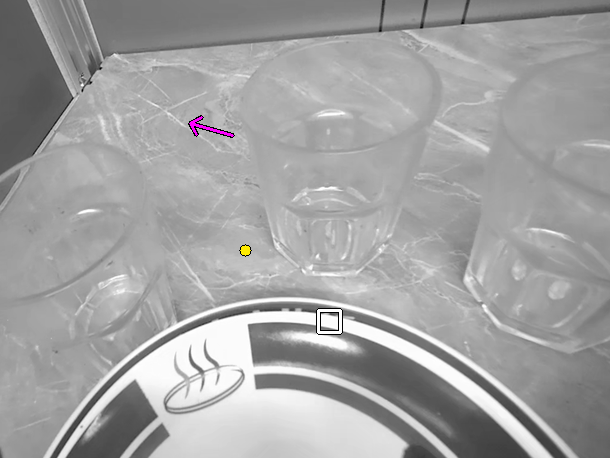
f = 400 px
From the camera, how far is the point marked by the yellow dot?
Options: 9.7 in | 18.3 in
9.7 in
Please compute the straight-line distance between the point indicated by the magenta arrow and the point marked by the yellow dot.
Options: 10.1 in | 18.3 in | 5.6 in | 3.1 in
5.6 in
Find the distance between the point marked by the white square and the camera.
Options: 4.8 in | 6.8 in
6.8 in
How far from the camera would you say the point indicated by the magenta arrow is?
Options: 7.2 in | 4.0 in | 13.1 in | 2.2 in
13.1 in
